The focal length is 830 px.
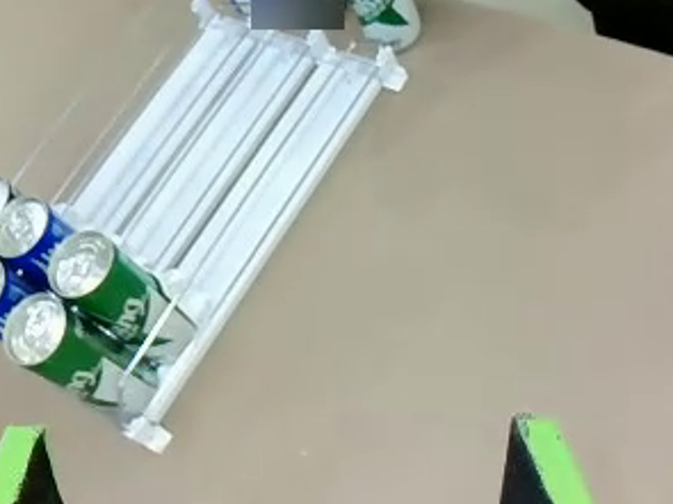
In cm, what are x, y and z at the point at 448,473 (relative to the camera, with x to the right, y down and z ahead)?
(7.6, 15.1, 55.0)

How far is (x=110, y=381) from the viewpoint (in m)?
0.585

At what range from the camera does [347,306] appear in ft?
2.069

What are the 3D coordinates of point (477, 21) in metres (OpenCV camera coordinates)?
(0.127, -0.202, 0.710)

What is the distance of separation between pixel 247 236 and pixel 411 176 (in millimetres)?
142

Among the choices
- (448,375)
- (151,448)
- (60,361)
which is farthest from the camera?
(151,448)

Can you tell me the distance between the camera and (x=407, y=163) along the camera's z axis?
0.668 metres

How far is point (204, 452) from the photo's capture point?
2.009 feet

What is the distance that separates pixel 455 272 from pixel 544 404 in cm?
12.2

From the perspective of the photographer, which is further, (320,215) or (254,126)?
(254,126)

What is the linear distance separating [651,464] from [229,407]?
310mm

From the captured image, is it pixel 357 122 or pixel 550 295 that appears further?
pixel 357 122

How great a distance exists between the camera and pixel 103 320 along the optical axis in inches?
22.02

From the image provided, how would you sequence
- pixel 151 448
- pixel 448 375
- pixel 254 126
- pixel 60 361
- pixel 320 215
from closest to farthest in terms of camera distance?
pixel 60 361, pixel 448 375, pixel 151 448, pixel 320 215, pixel 254 126

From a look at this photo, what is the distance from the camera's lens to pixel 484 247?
615 millimetres

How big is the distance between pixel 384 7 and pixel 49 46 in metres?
0.431

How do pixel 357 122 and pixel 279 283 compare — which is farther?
pixel 357 122

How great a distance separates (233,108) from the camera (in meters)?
0.746

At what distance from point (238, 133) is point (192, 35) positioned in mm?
155

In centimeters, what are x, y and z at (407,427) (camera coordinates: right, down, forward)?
(5.0, 12.3, 57.4)

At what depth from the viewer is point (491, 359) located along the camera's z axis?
577 mm

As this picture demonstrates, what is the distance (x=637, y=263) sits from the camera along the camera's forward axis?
571mm

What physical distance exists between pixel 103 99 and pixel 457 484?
52.5 centimetres
